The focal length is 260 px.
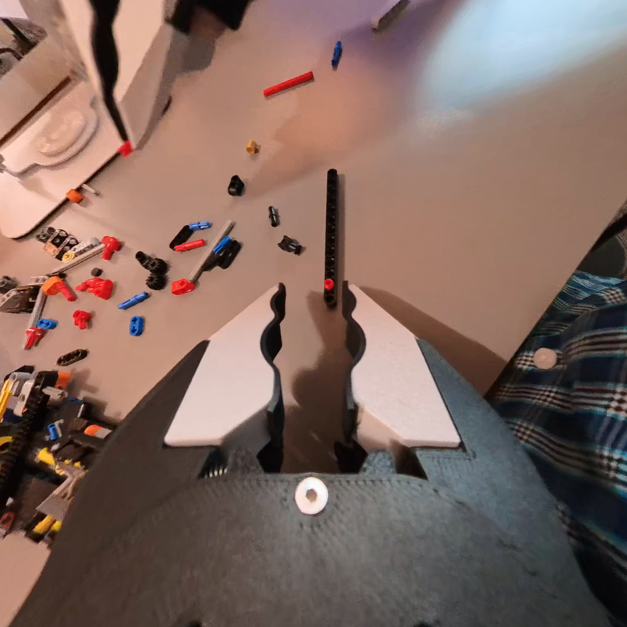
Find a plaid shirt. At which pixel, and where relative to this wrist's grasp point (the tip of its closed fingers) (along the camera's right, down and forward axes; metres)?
(576, 373), offset (0.107, 0.040, -0.045)

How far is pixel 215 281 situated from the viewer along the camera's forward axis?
0.19 metres

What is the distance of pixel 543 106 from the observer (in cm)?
17.2

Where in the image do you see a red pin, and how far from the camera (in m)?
(328, 283), 0.159 m

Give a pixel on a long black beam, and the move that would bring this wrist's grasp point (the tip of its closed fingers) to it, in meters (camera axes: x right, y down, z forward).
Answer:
(330, 237), offset (0.011, -0.034, 0.020)

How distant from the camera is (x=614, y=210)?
143 mm

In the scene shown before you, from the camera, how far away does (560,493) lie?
0.10 m

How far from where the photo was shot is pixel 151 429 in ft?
0.21

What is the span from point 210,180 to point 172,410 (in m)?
0.22

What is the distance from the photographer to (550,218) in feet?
0.49

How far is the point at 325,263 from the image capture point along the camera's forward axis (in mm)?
168

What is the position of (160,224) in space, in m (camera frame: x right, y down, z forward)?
(-0.131, -0.076, 0.225)

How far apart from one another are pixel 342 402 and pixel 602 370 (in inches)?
4.20

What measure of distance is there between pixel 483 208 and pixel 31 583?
0.35m

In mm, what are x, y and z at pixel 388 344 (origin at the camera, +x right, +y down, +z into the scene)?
(26, 11, 91)

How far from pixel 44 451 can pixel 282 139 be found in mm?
282

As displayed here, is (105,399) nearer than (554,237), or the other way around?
(554,237)

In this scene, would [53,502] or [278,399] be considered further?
[53,502]

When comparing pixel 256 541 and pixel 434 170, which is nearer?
pixel 256 541

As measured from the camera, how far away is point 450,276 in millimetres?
153
